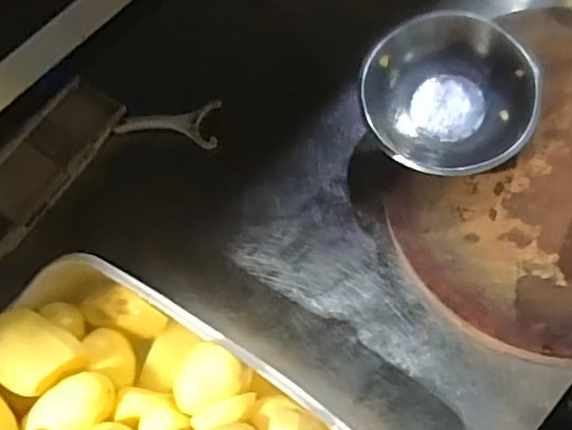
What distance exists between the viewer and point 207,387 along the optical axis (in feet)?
1.943

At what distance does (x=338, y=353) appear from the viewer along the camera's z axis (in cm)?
73.0

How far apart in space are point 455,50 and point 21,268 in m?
0.646

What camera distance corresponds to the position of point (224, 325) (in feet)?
2.557

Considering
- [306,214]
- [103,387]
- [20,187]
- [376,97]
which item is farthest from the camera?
[20,187]

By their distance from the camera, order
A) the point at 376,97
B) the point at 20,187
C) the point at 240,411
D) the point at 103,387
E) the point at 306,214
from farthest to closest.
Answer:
1. the point at 20,187
2. the point at 306,214
3. the point at 376,97
4. the point at 103,387
5. the point at 240,411

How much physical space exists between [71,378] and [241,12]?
64.6 centimetres

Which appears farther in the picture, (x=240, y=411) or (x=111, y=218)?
(x=111, y=218)

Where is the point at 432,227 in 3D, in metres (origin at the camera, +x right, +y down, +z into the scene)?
(0.170, 0.015, 0.669)

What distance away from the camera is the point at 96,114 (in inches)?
38.43

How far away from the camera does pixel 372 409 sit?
693 millimetres

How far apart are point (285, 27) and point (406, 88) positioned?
40.4 centimetres

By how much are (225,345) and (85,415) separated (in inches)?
5.89

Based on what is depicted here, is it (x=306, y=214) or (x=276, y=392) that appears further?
(x=306, y=214)

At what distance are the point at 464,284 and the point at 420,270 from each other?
52 mm

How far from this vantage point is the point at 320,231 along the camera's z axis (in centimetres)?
78.9

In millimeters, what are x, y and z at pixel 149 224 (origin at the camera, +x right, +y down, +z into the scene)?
(-187, 13, 935)

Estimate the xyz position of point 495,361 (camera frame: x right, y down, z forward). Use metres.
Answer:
(0.247, 0.172, 0.676)

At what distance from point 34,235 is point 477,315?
613 mm

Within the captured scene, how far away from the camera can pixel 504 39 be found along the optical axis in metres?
0.671

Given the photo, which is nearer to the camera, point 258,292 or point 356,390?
point 356,390

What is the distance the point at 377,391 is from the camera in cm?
70.0

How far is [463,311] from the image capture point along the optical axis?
63.2 centimetres
